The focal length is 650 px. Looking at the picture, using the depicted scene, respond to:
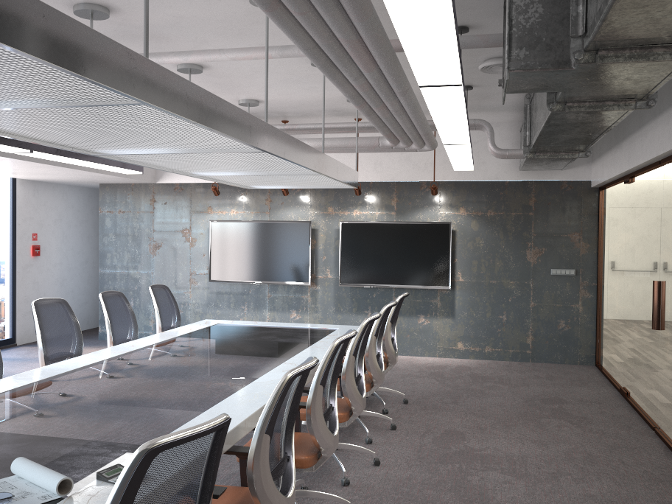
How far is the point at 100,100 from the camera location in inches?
114

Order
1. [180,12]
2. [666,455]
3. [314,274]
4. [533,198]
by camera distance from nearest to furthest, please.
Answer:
1. [180,12]
2. [666,455]
3. [533,198]
4. [314,274]

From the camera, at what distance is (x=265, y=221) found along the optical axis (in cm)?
982

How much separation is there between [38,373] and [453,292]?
6133 mm

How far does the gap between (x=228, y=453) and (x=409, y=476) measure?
189 centimetres

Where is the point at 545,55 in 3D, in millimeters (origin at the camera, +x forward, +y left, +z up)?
(3694, -1185, 1110)

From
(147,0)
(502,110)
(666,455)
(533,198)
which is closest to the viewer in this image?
(147,0)

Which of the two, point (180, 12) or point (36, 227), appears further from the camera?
point (36, 227)

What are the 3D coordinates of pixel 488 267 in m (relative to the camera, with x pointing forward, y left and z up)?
(9.25, -2.15, -0.21)

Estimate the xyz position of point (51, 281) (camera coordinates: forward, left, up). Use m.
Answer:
(10.78, 4.69, -0.49)

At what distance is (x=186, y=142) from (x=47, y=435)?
1.95m

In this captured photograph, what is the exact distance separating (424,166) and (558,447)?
4.95 m

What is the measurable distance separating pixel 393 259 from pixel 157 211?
12.6 feet

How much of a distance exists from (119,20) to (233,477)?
351 cm

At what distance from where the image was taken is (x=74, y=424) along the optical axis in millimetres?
3339

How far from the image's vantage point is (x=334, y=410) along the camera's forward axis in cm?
404

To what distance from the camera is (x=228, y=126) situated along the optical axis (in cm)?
376

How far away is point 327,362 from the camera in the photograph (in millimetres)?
3677

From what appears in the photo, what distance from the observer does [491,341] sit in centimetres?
926

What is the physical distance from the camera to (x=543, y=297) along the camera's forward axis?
9088 millimetres

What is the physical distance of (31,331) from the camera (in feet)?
33.8

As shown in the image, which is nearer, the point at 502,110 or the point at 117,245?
the point at 502,110

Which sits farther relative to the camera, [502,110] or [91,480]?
[502,110]
